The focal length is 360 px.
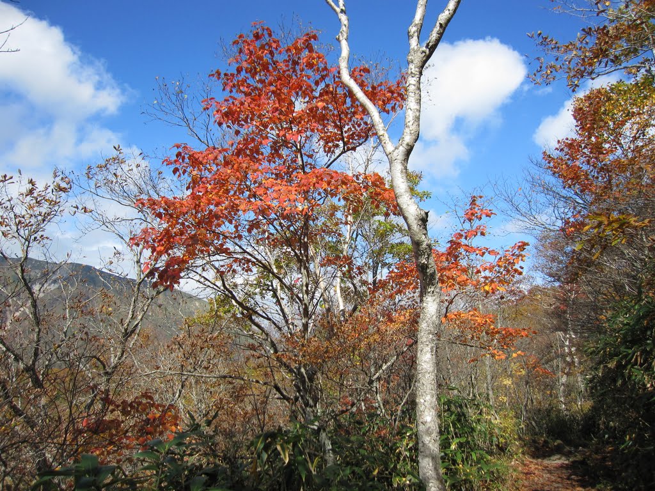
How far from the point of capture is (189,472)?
7.34 feet

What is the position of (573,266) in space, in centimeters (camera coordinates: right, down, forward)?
(598, 51, 887)

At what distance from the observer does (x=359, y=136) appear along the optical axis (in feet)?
19.2

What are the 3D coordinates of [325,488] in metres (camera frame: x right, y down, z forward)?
(-0.01, 1.63, 2.44)

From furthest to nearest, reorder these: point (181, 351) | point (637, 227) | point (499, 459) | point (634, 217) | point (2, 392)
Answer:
point (181, 351) → point (499, 459) → point (637, 227) → point (2, 392) → point (634, 217)

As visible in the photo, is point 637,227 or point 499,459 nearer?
point 637,227

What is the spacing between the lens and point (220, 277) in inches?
195

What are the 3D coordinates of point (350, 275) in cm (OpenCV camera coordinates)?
(43, 56, 677)

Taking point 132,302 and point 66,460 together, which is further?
point 132,302

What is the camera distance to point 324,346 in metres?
4.69

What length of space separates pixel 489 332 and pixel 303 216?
4085 mm

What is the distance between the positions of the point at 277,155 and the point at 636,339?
582 cm

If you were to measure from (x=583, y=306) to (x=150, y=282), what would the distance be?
10.2m

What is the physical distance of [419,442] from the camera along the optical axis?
124 inches

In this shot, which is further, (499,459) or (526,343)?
(526,343)

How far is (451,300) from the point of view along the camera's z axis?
6.07 meters

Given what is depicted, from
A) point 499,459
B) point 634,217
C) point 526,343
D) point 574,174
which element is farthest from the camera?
point 526,343

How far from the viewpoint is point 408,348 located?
19.2 feet

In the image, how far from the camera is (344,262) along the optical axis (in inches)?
244

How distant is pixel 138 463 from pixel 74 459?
172 centimetres

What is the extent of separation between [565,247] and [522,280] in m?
2.61

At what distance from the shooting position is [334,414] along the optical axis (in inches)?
172

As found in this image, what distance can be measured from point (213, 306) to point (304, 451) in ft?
18.5
